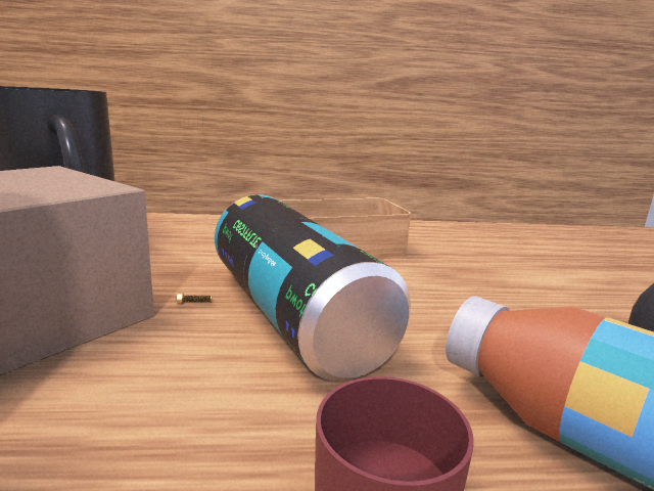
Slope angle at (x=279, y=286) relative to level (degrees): 68
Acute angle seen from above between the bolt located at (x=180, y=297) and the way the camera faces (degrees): 83
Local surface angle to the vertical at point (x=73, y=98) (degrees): 0
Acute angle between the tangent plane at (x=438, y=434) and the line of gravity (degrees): 2
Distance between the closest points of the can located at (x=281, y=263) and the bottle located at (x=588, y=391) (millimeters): 18
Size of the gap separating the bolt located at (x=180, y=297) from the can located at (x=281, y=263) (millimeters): 16
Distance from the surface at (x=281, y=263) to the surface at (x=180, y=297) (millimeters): 81
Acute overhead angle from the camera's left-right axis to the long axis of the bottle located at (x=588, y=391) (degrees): 44
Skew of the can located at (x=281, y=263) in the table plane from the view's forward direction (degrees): 29
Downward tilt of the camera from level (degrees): 18
